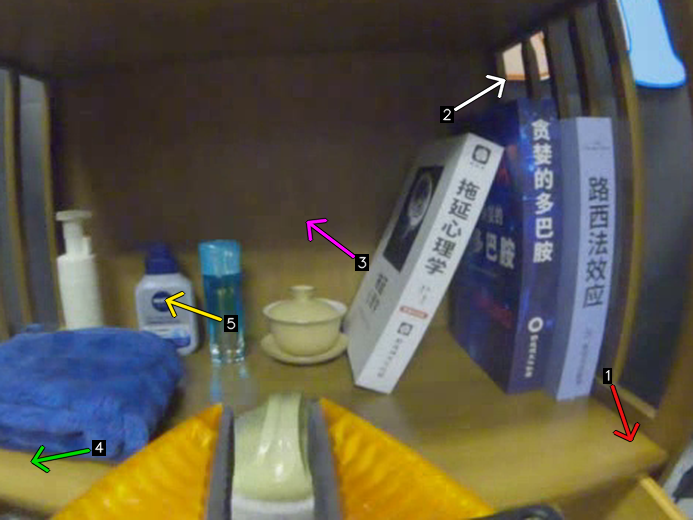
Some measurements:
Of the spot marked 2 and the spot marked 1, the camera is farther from the spot marked 2.
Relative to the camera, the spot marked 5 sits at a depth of 47.7 centimeters.
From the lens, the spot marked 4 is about 26.3 centimeters away.
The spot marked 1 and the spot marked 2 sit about 44.7 centimeters from each other.
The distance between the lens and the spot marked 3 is 54.9 centimeters.
